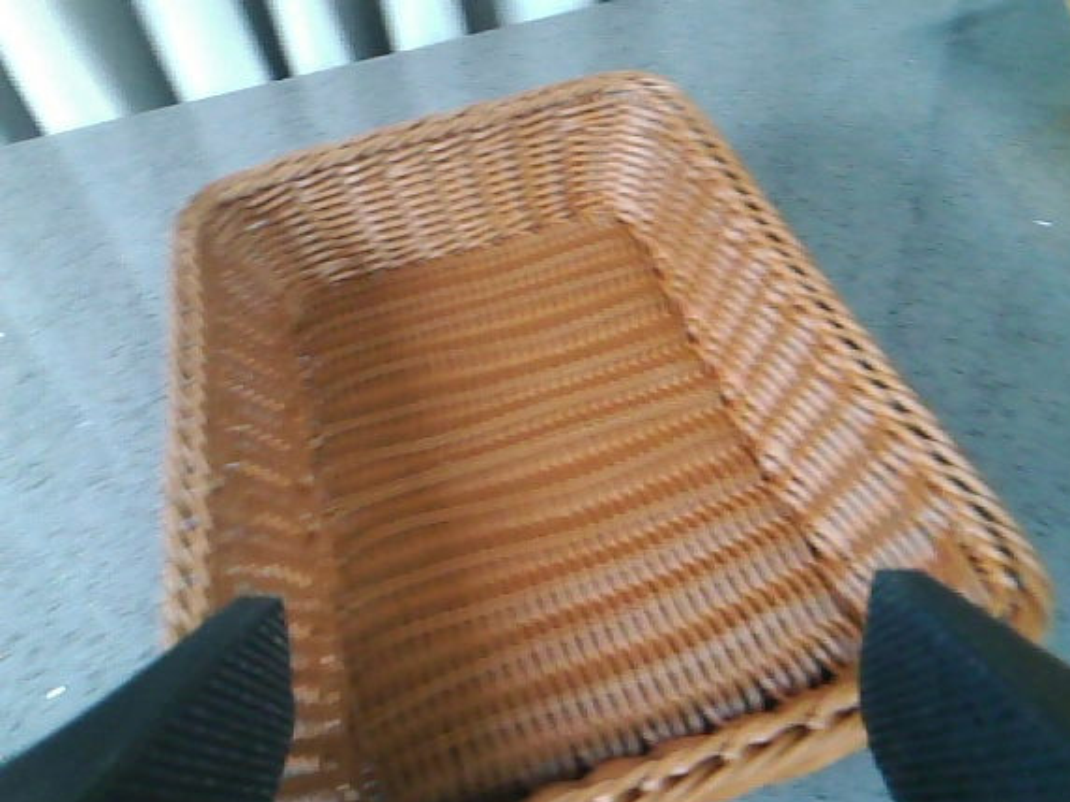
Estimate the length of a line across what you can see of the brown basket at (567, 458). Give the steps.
Actual size ≈ 24.1 cm
Edge pixels: (168, 592), (886, 360)
Size in pixels = sqrt((886 - 168)^2 + (592 - 360)^2) = 755 px
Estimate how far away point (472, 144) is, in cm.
44.5
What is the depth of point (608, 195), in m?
0.47
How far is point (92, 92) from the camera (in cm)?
60.1
